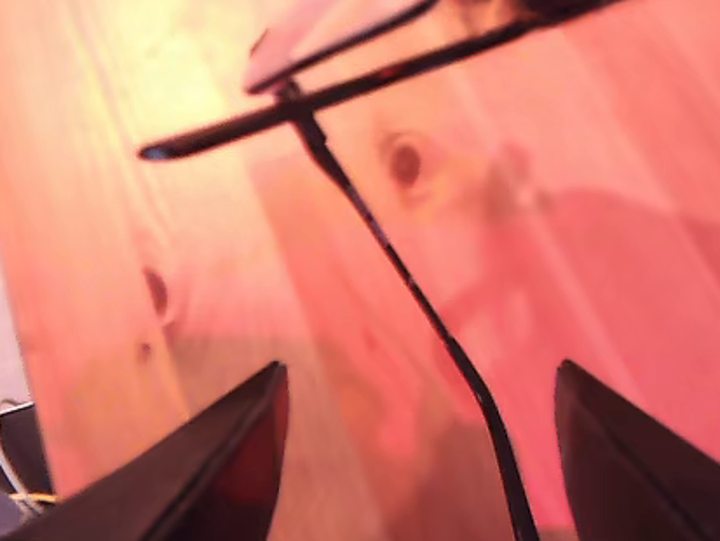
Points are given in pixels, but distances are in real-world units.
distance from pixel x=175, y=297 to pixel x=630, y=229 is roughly 0.163 metres
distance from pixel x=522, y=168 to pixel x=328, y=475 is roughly 0.130 metres
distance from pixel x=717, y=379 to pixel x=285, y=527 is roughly 0.149 metres
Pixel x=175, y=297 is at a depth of 0.273 metres.
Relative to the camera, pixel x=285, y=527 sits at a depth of 0.246 metres.
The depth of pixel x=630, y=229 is 0.283 metres.
